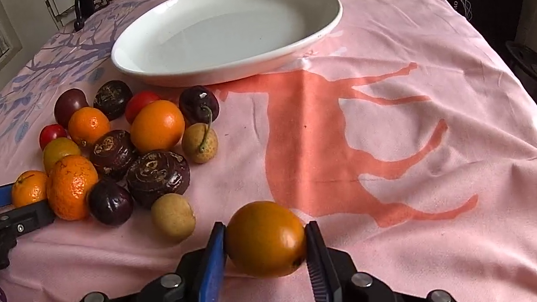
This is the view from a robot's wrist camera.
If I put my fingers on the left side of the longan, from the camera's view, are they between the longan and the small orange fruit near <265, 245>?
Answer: no
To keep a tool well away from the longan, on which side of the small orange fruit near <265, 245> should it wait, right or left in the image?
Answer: right
